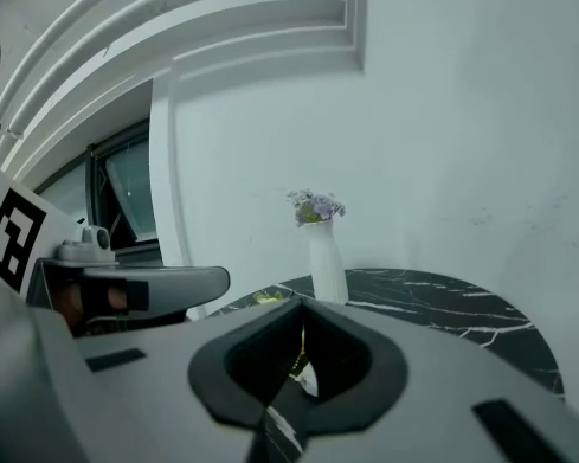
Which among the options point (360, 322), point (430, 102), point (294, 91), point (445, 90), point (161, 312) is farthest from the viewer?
point (294, 91)

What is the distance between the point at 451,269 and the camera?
1.345 ft

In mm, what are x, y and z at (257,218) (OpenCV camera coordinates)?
(-131, -52, 724)

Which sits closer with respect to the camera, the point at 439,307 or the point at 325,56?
the point at 439,307

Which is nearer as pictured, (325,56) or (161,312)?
(161,312)

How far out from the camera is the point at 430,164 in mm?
423

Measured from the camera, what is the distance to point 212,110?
67.5 cm

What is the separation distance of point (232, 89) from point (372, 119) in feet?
2.137

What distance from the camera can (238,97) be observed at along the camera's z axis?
2.180 feet

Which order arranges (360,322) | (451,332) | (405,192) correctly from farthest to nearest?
1. (405,192)
2. (451,332)
3. (360,322)

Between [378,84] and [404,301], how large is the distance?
825mm

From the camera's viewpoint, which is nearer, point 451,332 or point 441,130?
point 451,332

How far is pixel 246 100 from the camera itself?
0.665 meters

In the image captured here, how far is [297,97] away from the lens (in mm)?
656

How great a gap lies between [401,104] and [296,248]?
2.237 feet

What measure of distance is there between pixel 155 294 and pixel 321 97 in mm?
863

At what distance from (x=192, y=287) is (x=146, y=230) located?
163.0cm

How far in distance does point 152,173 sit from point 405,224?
1110 millimetres

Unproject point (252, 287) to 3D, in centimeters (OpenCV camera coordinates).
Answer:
(-15.9, 24.0, 75.9)

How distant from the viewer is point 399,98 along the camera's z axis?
460 mm

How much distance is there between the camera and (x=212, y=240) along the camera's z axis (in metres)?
0.742

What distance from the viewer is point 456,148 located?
308mm

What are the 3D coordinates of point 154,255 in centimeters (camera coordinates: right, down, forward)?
(-94.0, 17.6, 111.1)
